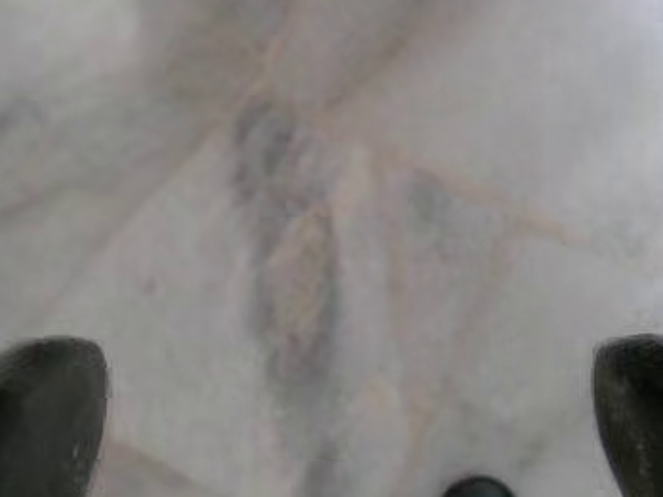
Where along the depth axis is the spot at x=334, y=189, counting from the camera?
66.3cm

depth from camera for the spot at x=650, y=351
9.3cm

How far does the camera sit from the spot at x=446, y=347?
63.4cm

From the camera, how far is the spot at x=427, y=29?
68.1cm

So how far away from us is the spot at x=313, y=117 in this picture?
67.6cm

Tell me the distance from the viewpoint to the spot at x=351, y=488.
62.4cm

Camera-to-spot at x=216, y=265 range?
66.4cm

